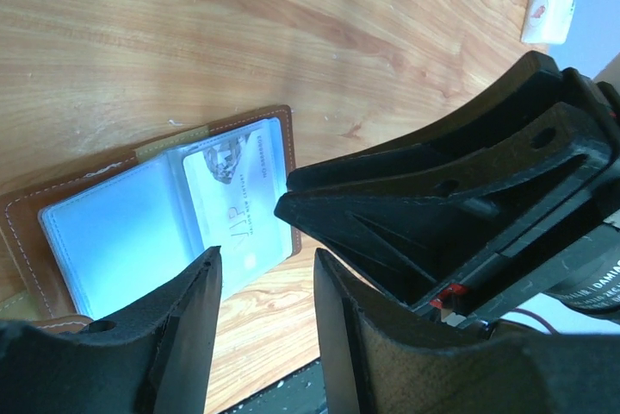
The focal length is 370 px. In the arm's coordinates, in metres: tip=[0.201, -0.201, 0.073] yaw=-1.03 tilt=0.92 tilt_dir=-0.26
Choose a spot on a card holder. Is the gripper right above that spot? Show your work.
Card holder: at (18, 206)
Going straight down, the gripper lands at: (190, 219)
Gap right in the picture ≈ -0.069 m
Gap up in the picture ≈ 0.018 m
Picture right, in the arm's axes = (cos(yaw), sin(yaw)) = (cos(-1.03), sin(-1.03)) = (0.515, -0.857)
Picture up, in the arm's axes = (-sin(yaw), cos(yaw)) = (0.857, 0.515)
Move = gap right * picture right + gap up * picture up = -0.069 * (0.515, -0.857) + 0.018 * (0.857, 0.515) = (-0.020, 0.068) m
New position = tip + move = (0.201, -0.201) + (-0.020, 0.068) = (0.181, -0.133) m
Distance to move = sqrt((-0.020)^2 + 0.068^2) = 0.071 m
Lined up (within 0.02 m)? 0.071 >= 0.02, so no
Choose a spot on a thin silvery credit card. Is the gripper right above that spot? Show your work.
Thin silvery credit card: at (237, 180)
Going straight down, the gripper lands at: (190, 219)
Gap right in the picture ≈ 0.030 m
Gap up in the picture ≈ 0.016 m
Picture right, in the arm's axes = (cos(yaw), sin(yaw)) = (cos(-1.03), sin(-1.03)) = (0.515, -0.857)
Picture up, in the arm's axes = (-sin(yaw), cos(yaw)) = (0.857, 0.515)
Move = gap right * picture right + gap up * picture up = 0.030 * (0.515, -0.857) + 0.016 * (0.857, 0.515) = (0.029, -0.017) m
New position = tip + move = (0.201, -0.201) + (0.029, -0.017) = (0.230, -0.218) m
Distance to move = sqrt(0.029^2 + (-0.017)^2) = 0.034 m
Lined up (within 0.02 m)? 0.034 >= 0.02, so no
